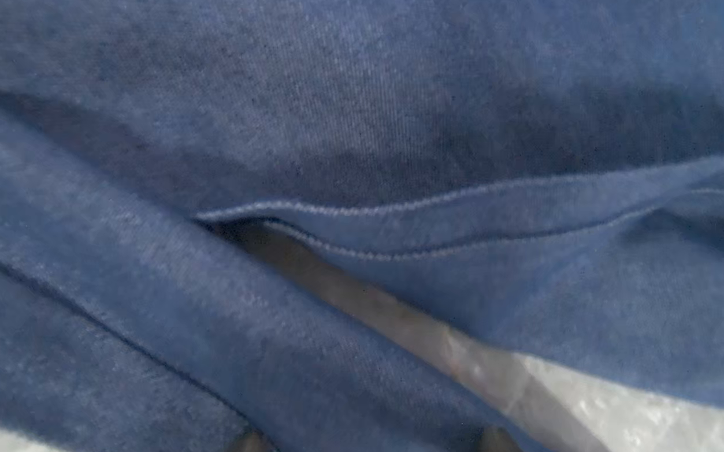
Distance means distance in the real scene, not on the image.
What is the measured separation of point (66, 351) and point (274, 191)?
0.06 m

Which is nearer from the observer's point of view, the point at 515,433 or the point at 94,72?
the point at 94,72

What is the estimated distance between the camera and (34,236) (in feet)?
0.28

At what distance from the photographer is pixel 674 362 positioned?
0.12m

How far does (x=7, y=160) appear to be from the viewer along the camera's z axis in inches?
3.21

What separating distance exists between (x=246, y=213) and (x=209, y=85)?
0.101 ft

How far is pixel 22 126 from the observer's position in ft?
0.27

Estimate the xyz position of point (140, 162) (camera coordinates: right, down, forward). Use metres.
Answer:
(-0.054, -0.014, 0.095)

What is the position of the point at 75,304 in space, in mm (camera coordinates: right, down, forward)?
(-68, 17, 92)

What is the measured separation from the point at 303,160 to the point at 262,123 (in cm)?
1.3

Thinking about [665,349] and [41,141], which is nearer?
[41,141]

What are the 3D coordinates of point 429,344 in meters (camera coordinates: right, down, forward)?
(0.020, 0.033, 0.116)

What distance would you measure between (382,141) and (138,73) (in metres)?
0.06

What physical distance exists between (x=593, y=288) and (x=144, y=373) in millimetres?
126

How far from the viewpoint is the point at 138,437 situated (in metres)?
0.10

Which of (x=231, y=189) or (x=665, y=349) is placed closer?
(x=231, y=189)

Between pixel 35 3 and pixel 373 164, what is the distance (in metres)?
0.08

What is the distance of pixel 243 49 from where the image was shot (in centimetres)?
9.6

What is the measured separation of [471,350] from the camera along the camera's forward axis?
11.8cm

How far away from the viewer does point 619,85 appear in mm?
111

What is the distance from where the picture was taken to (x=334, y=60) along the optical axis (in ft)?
0.33
